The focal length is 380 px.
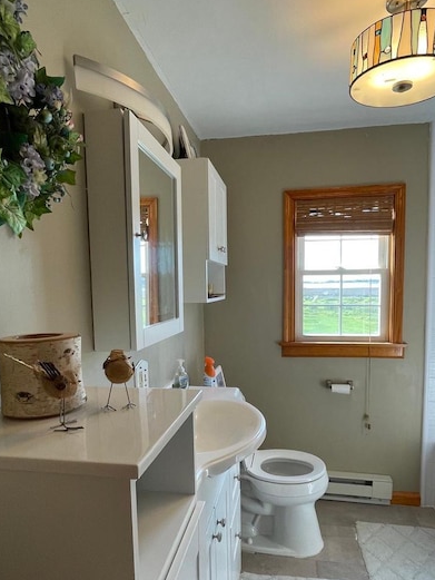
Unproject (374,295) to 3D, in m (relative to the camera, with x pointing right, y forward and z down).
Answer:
(1.02, 2.42, 0.05)

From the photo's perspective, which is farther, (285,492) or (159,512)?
(285,492)

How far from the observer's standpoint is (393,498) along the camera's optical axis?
7.49 ft

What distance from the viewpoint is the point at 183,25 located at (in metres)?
1.49

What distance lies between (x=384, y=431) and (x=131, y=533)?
227 cm

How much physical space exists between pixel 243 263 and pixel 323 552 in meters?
1.73

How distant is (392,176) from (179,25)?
4.97 ft

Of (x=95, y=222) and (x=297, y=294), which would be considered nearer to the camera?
(x=95, y=222)

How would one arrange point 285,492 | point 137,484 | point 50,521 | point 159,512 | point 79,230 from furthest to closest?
point 285,492
point 79,230
point 137,484
point 159,512
point 50,521

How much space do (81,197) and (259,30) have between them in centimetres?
101

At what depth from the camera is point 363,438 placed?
2.35m

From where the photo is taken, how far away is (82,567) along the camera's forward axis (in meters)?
0.50

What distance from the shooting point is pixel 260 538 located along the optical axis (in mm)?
1915

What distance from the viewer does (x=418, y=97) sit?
1470mm

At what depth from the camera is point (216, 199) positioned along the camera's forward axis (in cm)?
199

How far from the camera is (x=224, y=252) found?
217cm

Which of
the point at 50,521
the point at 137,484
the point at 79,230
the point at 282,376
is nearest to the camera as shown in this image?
the point at 50,521

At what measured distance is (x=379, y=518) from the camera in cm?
214

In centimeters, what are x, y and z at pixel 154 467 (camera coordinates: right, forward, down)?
(-15, 84, 42)

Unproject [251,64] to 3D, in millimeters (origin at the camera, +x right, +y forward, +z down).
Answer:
(153, 1749, -977)

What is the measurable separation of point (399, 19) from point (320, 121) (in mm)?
1110

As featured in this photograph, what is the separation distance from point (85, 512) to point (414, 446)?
7.92 feet

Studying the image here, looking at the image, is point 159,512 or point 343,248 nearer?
point 159,512
